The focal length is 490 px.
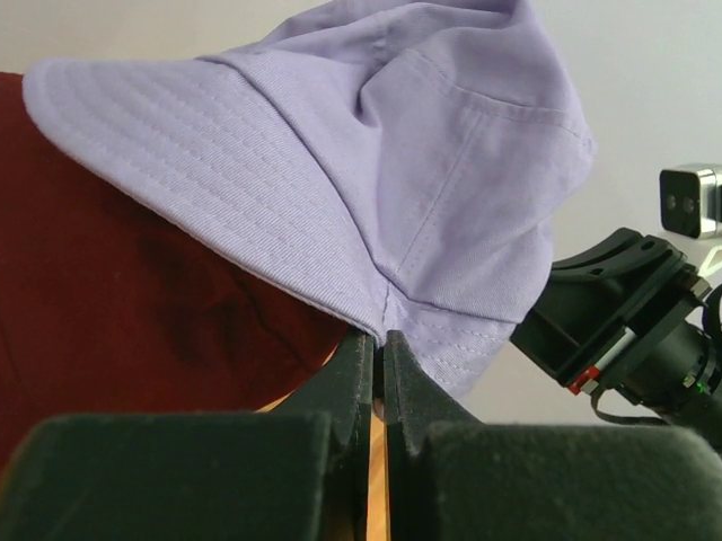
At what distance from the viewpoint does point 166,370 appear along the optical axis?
0.550ft

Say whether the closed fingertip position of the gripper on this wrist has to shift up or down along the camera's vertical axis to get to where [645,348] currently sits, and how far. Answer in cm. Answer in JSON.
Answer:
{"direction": "down", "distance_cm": 2.4}

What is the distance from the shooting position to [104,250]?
17.0 centimetres

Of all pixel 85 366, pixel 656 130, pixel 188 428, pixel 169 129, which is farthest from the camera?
pixel 656 130

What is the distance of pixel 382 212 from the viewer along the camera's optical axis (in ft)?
0.58

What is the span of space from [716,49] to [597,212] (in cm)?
25.1

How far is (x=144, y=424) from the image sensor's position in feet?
0.11

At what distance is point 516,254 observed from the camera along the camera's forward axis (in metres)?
0.17

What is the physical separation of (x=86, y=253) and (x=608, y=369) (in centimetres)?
26.1

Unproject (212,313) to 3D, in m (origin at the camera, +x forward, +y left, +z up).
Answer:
(0.171, 0.051, -0.015)

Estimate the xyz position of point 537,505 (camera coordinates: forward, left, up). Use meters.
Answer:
(0.030, -0.011, -0.015)

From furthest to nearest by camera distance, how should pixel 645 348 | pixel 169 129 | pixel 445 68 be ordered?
1. pixel 645 348
2. pixel 445 68
3. pixel 169 129

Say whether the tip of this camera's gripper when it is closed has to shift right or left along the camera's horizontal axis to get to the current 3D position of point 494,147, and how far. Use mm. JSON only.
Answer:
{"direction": "right", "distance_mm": 45}

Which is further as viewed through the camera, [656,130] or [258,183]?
[656,130]

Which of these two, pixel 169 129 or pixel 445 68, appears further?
pixel 445 68

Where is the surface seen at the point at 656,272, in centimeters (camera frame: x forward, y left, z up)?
(25.9, -16.2, -0.1)

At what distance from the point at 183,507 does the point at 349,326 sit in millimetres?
120

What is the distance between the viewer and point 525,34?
0.601 feet

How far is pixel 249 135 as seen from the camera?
149 mm

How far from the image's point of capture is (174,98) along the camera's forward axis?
149mm

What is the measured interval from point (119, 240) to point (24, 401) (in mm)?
63

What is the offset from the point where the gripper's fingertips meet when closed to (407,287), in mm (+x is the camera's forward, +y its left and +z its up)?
(19, -10, 14)

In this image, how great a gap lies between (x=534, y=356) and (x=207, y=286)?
0.645ft

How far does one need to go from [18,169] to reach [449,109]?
159 mm

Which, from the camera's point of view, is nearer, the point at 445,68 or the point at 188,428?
the point at 188,428

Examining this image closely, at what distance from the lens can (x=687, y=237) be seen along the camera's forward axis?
0.28 meters

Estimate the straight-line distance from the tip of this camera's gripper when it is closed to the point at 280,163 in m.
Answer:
0.06
